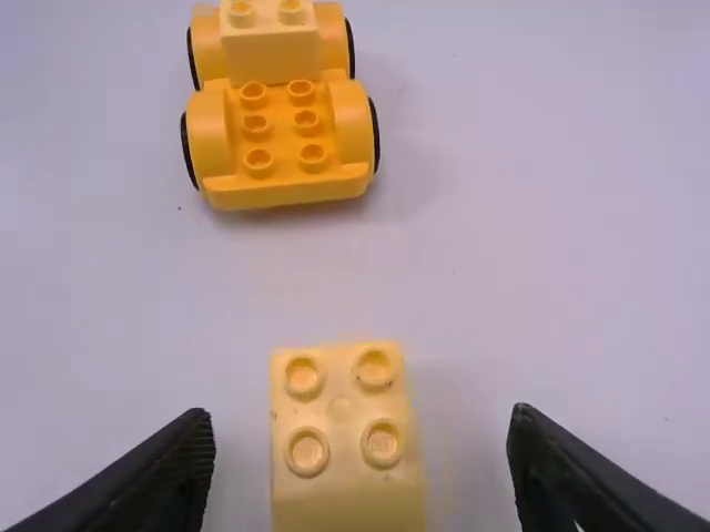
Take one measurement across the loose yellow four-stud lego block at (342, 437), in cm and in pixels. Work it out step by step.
Actual size ≈ 3.1 cm
Opposite edges: (271, 438), (416, 436)
Apparent size = sqrt((416 - 271)^2 + (438 - 436)^2) = 145 px
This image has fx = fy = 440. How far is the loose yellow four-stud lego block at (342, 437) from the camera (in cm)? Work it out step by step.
Depth = focal length * actual size / apparent size = 440 * 3.1 / 145 = 9.4 cm
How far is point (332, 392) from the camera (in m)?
0.095
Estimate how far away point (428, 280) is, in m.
0.139
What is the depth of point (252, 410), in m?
0.116
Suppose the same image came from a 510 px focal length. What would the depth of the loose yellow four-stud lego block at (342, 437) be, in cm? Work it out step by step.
Depth = focal length * actual size / apparent size = 510 * 3.1 / 145 = 10.9 cm
